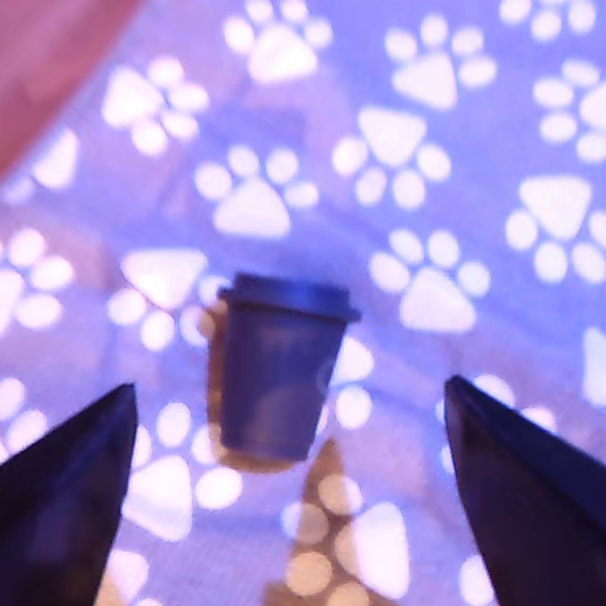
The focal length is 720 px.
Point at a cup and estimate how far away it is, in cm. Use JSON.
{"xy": [283, 323], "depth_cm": 16.4}
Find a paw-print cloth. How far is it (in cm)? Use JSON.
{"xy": [454, 85], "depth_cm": 21.7}
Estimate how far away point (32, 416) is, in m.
0.186
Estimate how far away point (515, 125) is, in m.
0.212
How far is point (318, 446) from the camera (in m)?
0.183
